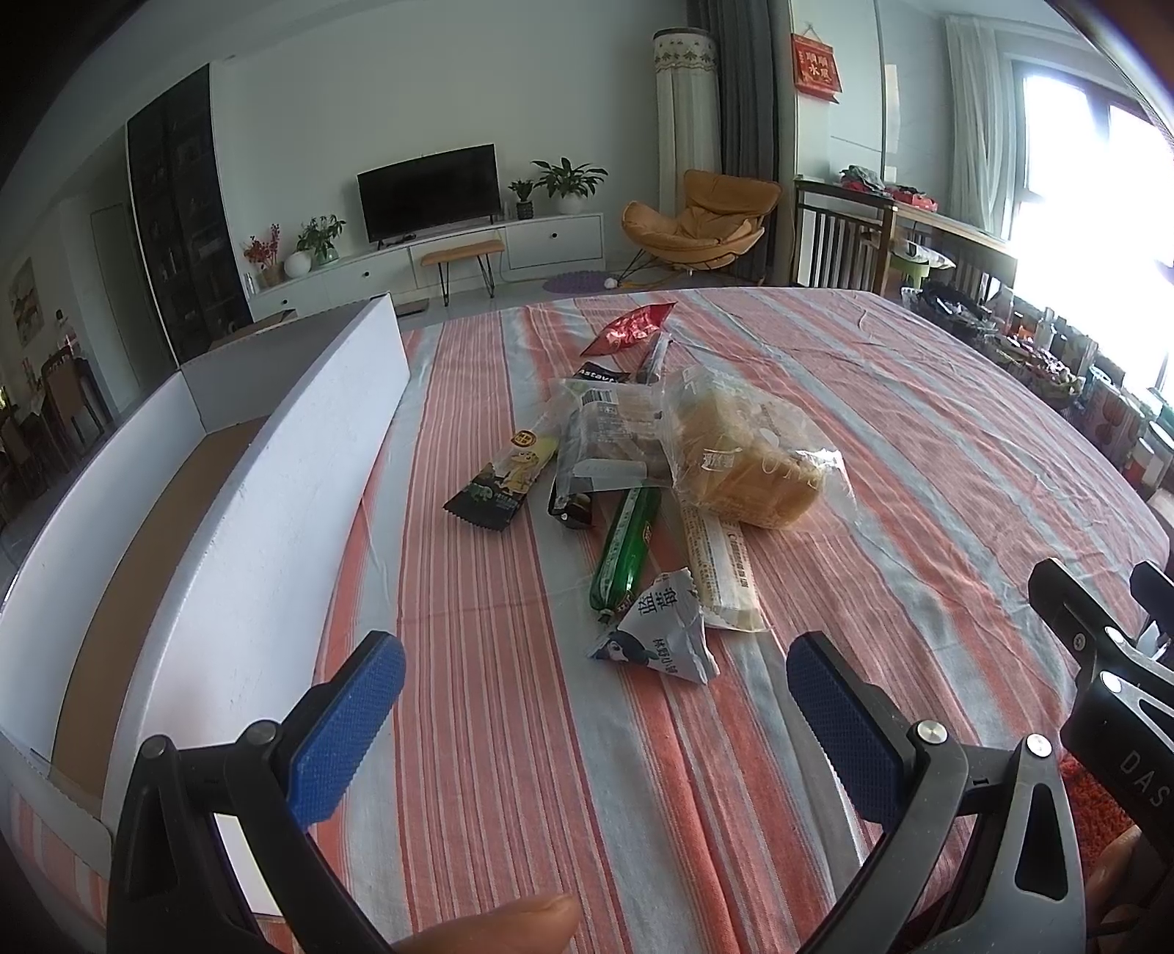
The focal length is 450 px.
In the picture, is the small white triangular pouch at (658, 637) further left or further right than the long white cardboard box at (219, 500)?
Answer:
right
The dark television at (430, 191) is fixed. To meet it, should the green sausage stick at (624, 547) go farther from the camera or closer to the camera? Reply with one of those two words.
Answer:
farther
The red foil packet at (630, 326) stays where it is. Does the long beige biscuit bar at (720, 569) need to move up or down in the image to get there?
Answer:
up
